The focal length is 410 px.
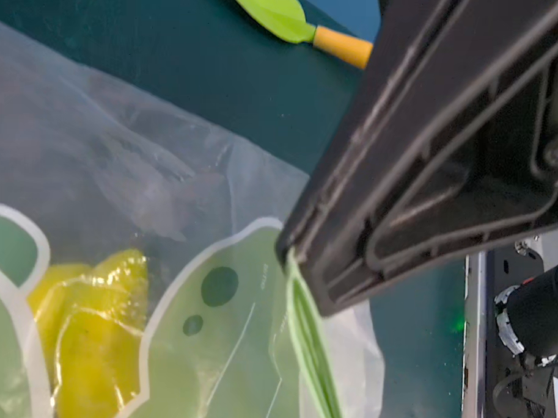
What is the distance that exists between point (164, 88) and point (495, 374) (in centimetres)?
31.3

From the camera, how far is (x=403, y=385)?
0.26m

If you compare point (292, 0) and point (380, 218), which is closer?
point (380, 218)

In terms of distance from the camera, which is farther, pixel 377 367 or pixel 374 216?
pixel 377 367

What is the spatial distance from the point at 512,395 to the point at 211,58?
0.34m

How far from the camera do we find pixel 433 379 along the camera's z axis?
0.898 ft

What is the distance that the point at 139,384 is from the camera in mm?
205

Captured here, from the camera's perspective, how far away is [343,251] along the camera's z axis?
0.290 feet

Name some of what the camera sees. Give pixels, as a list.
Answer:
- green strip (317, 361)

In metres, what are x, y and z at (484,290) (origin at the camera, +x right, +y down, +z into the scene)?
(0.180, 0.067, 0.328)

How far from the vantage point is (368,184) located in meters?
0.08

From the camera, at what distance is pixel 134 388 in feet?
0.67

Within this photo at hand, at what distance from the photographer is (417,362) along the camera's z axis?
276 millimetres

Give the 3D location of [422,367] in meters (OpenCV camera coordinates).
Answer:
(0.104, 0.108, 0.275)

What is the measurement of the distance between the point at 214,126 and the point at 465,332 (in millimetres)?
244

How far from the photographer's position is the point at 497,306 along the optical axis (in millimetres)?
312

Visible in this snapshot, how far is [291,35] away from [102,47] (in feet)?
0.53
